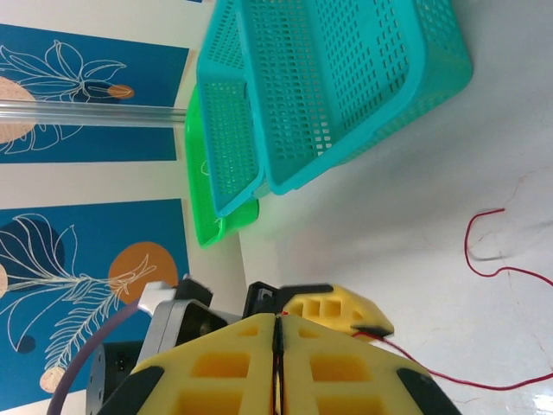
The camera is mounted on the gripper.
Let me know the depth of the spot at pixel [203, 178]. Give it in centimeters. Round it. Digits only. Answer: 92
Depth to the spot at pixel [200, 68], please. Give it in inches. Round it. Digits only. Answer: 28
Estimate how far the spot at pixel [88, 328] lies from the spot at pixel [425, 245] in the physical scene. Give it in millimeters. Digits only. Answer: 735
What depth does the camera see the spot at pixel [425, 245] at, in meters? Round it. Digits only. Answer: 0.35
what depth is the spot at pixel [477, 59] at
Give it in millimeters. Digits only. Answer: 282
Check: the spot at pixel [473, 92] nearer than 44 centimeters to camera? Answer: Yep
